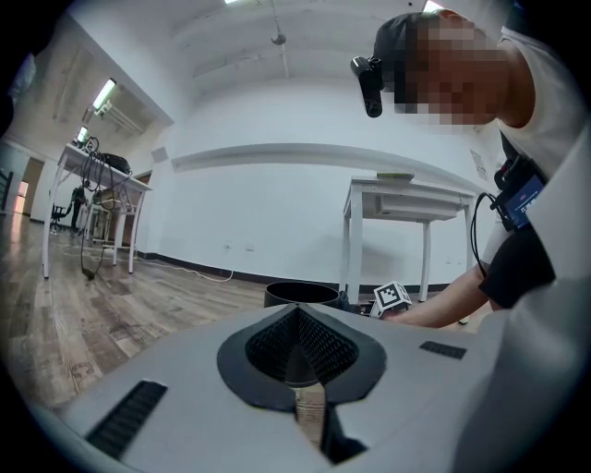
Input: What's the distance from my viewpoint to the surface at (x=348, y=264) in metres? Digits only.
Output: 1.11
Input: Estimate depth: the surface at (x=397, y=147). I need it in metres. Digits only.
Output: 1.22
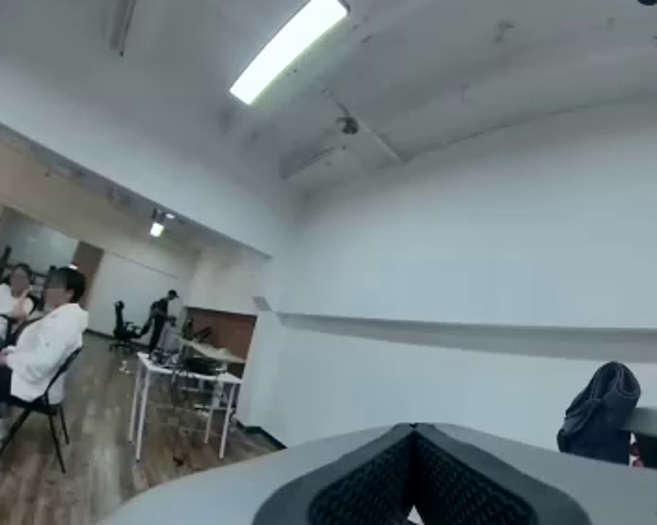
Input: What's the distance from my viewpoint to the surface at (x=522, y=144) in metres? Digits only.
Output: 1.67
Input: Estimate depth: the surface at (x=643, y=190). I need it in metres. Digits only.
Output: 0.91
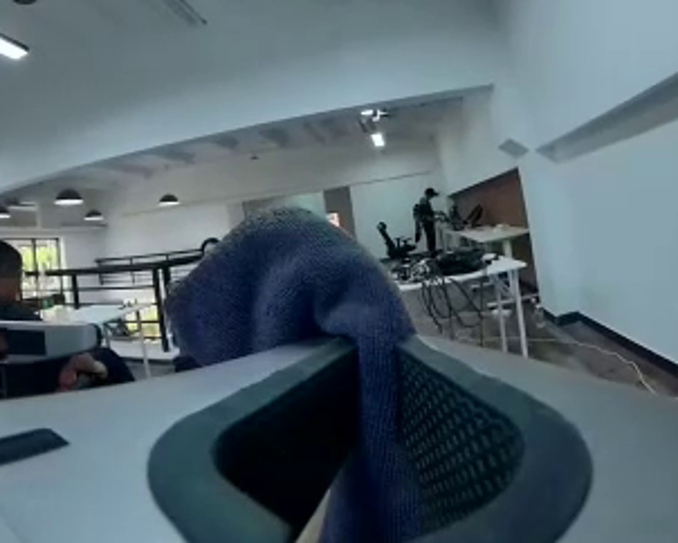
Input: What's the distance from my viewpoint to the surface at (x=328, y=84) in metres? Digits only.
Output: 2.67
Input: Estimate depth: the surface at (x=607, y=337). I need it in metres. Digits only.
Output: 2.07
